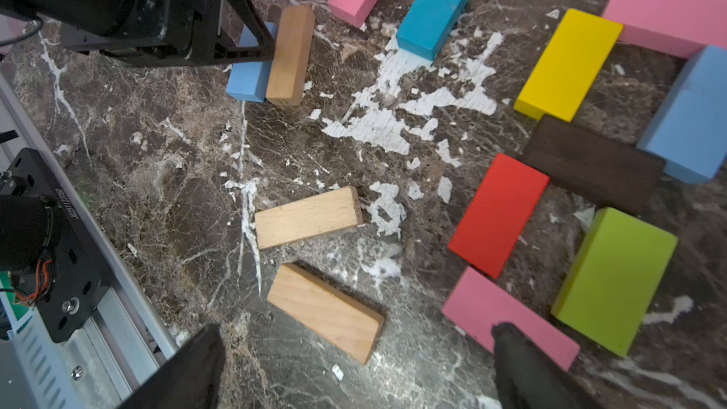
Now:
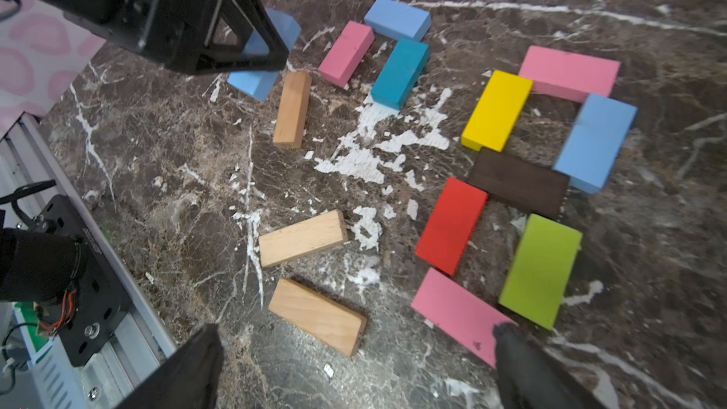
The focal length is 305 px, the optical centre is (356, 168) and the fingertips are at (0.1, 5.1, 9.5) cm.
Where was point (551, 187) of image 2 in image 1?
[638, 173]
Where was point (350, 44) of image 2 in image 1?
out of view
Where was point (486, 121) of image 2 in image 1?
[552, 79]
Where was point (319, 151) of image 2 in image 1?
[327, 109]
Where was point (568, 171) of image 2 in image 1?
[663, 153]
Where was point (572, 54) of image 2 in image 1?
out of view
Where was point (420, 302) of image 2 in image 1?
[454, 308]
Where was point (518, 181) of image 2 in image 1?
[591, 162]
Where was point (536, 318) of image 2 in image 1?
[602, 338]
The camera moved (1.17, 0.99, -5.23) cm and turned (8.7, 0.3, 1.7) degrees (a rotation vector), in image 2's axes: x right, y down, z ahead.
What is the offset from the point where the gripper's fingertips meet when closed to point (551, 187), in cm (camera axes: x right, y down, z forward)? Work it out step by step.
Same point in image 1: (638, 173)
Lens distortion: small
Without the rotation = (638, 173) rotated by (-8.7, -0.3, -1.7) degrees = (639, 211)
Parallax in x = 639 - 551 = 88 px
Pixels from centre = 639 - 356 = 283 px
Depth = (focal length * move right - pixels from centre * move ahead) / parallax = (305 * 1.17 - 283 * (-5.23)) / 88 = (356.85 - (-1480.09)) / 88 = 1836.94 / 88 = 20.9 cm
Right of the camera = (x - centre x) * depth / focal length = (551 - 356) * 20.9 / 305 = 13.4 cm
Down from the camera = (y - centre y) * depth / focal length = (187 - 168) * 20.9 / 305 = 1.3 cm
From the fingertips = (right, down, depth) - fingertips = (13.4, 1.3, 20.9) - (0.1, 5.1, 9.5) = (13.3, -3.8, 11.4) cm
Between the fingers? no
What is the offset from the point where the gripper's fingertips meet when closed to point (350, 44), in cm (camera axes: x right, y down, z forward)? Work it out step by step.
Same point in image 1: out of view, so can't triangulate
Estimated depth: about 30.3 cm
Right of the camera: about -0.6 cm
Down from the camera: about -11.5 cm
From the fingertips = (right, down, depth) - fingertips = (-0.6, -11.5, 30.3) - (0.1, 5.1, 9.5) = (-0.7, -16.6, 20.8) cm
Between the fingers? no
